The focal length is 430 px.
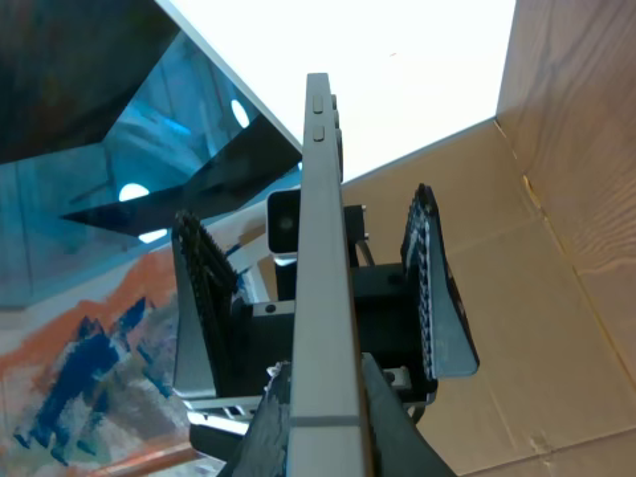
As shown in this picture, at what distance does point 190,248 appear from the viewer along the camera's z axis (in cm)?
17.4

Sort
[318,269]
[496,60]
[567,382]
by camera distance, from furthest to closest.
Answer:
[567,382] > [496,60] > [318,269]

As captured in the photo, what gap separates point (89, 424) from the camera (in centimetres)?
88.1

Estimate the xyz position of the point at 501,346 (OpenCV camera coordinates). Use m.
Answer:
(0.338, 0.199, 0.791)

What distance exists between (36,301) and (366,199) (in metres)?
0.794

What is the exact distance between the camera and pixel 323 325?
8.0 cm

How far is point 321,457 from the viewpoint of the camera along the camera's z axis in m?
0.062

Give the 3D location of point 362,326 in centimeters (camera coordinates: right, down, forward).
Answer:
(2.2, 4.4, 21.3)

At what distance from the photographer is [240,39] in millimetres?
482

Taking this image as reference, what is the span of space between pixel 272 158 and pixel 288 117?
22.4cm

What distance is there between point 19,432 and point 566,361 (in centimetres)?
112.0

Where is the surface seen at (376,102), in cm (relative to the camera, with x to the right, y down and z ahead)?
(9.3, -21.5, 67.9)

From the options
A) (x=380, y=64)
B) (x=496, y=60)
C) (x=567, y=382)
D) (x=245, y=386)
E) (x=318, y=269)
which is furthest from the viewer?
(x=567, y=382)

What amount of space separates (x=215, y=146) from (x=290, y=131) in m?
0.162

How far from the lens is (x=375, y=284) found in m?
0.213

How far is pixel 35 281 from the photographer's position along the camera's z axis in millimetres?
1046

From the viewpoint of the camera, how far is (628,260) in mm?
536

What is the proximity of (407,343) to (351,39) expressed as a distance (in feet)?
1.440

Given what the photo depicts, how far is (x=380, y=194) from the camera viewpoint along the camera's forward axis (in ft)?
2.966

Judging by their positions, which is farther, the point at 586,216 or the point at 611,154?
the point at 586,216

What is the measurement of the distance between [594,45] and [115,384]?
966mm

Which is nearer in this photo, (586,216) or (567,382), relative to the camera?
(586,216)
